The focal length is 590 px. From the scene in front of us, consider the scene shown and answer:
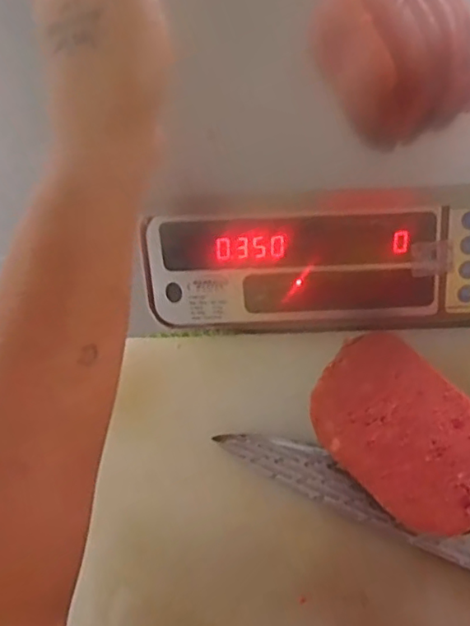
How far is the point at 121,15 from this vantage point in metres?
0.225

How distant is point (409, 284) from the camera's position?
1.345 ft

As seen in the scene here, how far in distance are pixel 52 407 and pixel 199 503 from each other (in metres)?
0.207

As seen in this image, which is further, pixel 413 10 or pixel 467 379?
pixel 467 379

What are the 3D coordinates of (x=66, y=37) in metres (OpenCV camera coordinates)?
(-0.062, -0.103, 0.228)

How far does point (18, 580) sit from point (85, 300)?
107mm

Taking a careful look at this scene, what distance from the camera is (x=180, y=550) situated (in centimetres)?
40.9

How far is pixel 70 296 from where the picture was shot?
237 mm

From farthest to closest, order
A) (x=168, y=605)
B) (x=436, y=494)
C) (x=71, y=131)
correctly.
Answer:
1. (x=168, y=605)
2. (x=436, y=494)
3. (x=71, y=131)

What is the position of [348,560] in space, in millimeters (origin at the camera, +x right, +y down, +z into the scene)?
(76, 164, 388)

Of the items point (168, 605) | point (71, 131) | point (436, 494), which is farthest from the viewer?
point (168, 605)

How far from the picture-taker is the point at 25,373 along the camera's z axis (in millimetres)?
229

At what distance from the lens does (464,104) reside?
37.2 centimetres

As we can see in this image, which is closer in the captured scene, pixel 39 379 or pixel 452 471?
pixel 39 379

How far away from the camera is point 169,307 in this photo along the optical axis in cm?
43.5

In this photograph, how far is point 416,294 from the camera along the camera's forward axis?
1.351 feet

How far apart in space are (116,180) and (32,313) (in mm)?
60

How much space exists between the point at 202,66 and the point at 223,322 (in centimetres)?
30.4

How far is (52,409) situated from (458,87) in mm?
312

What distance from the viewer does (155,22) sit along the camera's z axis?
233mm

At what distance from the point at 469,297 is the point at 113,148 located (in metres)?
0.281

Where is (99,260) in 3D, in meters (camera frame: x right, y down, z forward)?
(-0.052, -0.021, 0.242)

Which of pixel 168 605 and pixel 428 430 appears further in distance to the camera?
pixel 168 605
